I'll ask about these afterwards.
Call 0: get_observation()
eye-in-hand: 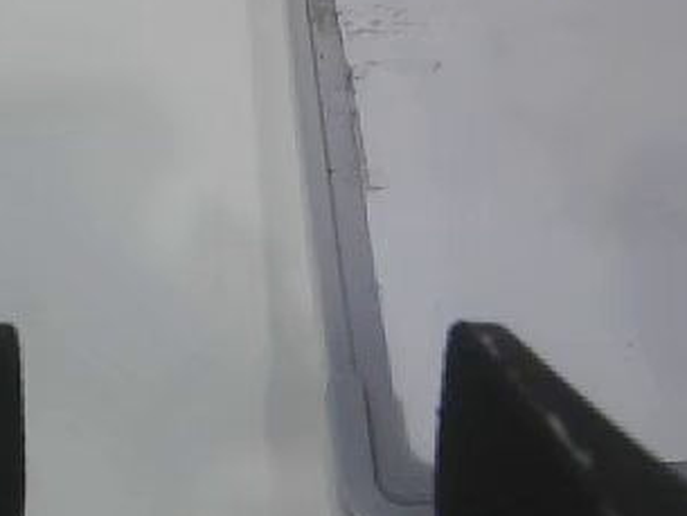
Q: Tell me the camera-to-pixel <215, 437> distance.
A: 33.3 cm.
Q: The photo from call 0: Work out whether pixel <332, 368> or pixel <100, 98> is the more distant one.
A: Pixel <100, 98>.
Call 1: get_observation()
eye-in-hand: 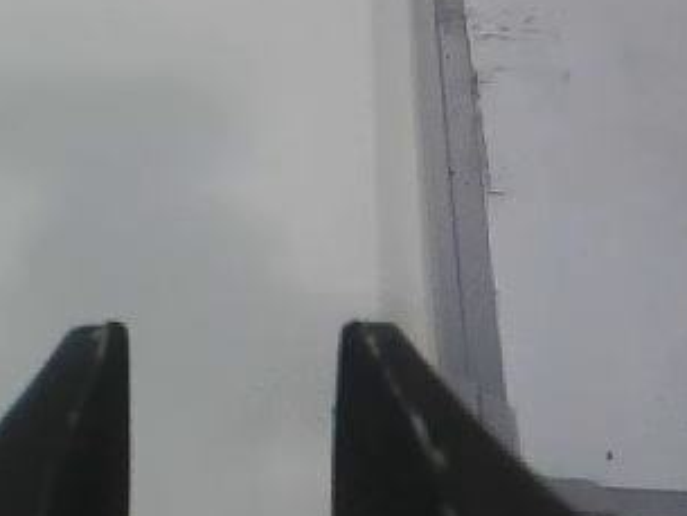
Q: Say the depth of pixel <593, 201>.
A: 37.5 cm.
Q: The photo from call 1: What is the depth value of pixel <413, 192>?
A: 38.2 cm.
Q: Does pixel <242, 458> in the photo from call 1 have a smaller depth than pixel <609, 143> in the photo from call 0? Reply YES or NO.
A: YES.
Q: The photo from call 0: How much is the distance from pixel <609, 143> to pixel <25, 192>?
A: 19.9 cm.
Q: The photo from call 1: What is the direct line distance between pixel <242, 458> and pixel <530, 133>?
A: 14.9 cm.
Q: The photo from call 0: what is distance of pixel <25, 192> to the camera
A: 37.4 cm.
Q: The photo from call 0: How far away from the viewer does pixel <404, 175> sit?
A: 37.6 cm.
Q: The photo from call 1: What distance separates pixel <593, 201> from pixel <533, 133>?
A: 3.2 cm.
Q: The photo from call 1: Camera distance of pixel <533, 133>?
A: 38.9 cm.
